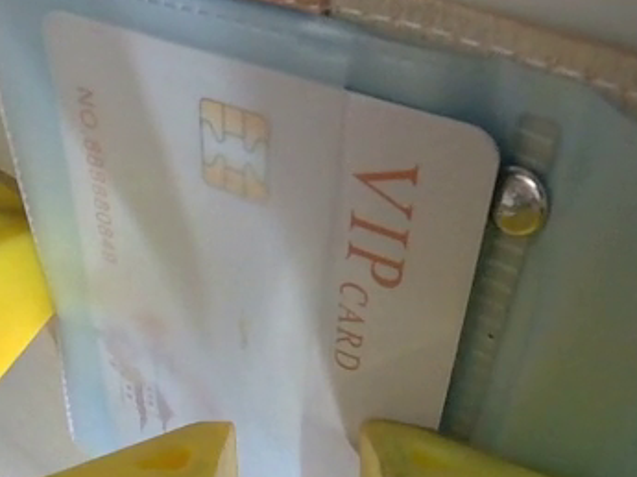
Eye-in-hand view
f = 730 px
If I stand where the camera is, which way do I move my hand to go from the white credit card at pixel (259,272) to the metal snap at pixel (517,198), left or right?
right
In standard image coordinates, is the x value of the metal snap at pixel (517,198) greater than half the image width?
yes
